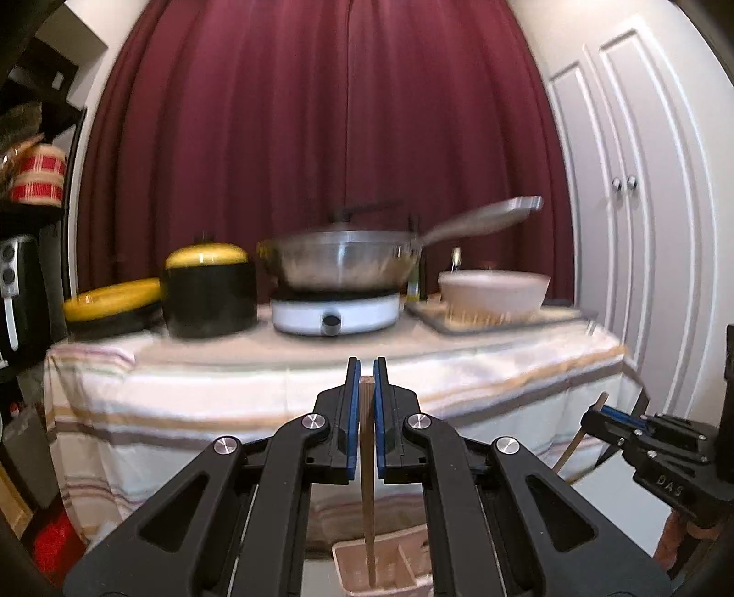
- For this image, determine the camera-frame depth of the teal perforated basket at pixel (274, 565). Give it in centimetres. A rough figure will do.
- This image doesn't seem to have a teal perforated basket in it.
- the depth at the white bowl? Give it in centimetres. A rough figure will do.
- approximately 44 cm
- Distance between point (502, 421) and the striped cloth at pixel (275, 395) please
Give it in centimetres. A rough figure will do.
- approximately 33 cm
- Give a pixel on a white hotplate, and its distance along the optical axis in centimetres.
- (335, 312), 44 cm
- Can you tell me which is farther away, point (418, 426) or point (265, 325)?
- point (265, 325)
